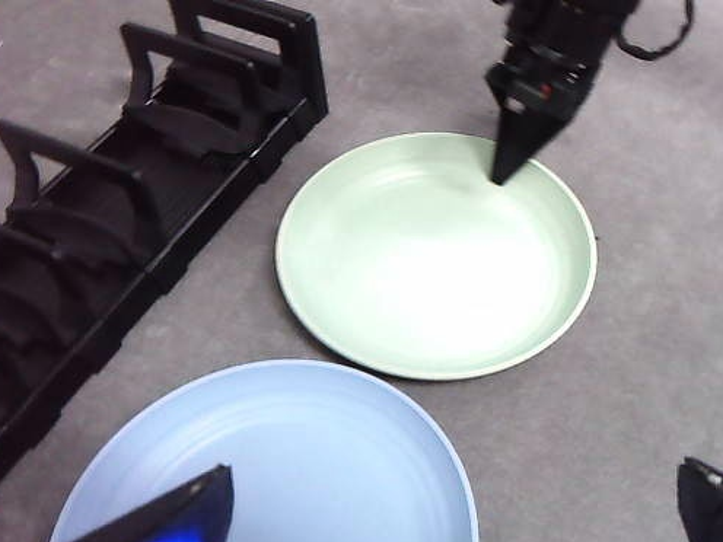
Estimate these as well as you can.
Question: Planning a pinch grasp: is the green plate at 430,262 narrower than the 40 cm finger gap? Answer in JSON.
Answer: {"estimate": true}

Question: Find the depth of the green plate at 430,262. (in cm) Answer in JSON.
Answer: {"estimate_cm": 43.7}

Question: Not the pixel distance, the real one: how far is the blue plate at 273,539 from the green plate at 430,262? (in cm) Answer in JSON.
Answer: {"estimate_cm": 19.9}

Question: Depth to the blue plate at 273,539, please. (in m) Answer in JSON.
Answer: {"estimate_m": 0.335}

